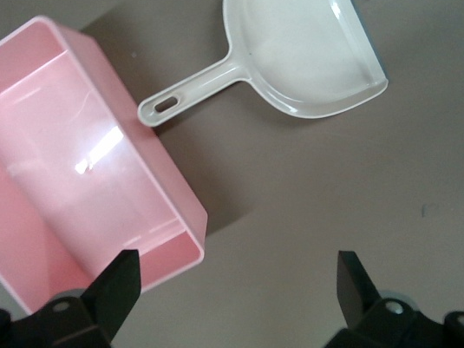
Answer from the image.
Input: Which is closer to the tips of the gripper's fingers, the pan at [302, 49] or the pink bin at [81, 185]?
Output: the pan
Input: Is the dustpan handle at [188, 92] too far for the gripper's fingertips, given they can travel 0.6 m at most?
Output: no
